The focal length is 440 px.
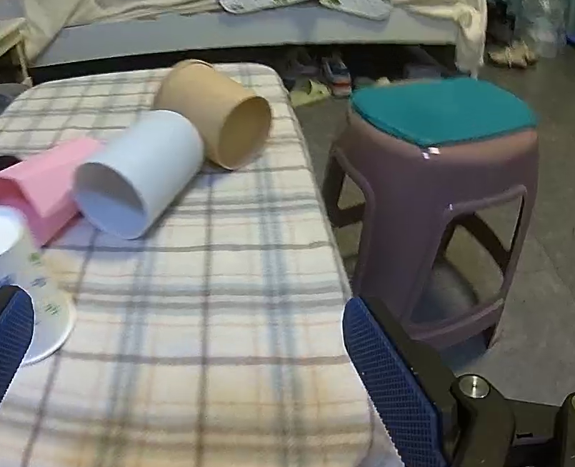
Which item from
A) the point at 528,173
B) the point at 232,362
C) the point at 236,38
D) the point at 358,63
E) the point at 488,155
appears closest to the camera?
the point at 232,362

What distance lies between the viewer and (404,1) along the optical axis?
56.19 inches

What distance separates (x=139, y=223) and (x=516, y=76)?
2342mm

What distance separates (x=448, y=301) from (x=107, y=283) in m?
0.839

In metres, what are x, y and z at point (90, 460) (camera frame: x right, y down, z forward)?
(-0.094, 0.123, 0.193)

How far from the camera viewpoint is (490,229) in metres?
0.877

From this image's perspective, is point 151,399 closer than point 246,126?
Yes

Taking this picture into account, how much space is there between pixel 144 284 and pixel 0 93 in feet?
2.404

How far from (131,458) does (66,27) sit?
1560 mm

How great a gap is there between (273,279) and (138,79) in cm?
43.0

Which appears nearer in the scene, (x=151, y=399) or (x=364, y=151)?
(x=151, y=399)

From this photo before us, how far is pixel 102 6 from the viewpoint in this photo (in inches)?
50.99

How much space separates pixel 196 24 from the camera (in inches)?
54.08

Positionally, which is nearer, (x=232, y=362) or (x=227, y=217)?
(x=232, y=362)

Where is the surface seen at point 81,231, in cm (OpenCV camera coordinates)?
(-16.5, 0.1, 33.0)

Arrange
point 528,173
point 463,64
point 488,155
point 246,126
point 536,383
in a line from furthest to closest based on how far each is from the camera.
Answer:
1. point 463,64
2. point 536,383
3. point 528,173
4. point 488,155
5. point 246,126

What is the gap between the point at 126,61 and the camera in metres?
1.452

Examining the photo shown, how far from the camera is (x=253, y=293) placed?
29.3 cm

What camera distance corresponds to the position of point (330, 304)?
28.7 cm

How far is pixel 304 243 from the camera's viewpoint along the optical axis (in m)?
0.330

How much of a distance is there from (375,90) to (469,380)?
624 mm

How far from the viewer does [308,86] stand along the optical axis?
167.8 centimetres

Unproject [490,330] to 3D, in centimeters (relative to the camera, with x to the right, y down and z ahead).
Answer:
(42.4, 20.7, 82.8)
